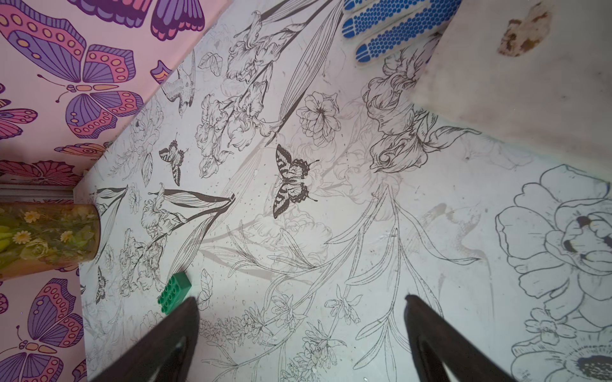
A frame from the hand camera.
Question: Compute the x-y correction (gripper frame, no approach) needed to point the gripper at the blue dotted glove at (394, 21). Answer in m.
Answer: right: 0.092 m; up: 0.131 m

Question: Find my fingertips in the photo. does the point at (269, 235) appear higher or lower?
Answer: higher

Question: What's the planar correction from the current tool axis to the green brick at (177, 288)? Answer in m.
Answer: left: 0.205 m; down: 0.209 m

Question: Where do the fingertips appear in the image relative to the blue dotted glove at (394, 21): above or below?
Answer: below

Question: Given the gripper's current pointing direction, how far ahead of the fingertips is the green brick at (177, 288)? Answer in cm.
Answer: 18.2 cm

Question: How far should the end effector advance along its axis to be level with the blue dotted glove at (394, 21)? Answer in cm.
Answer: 20.3 cm

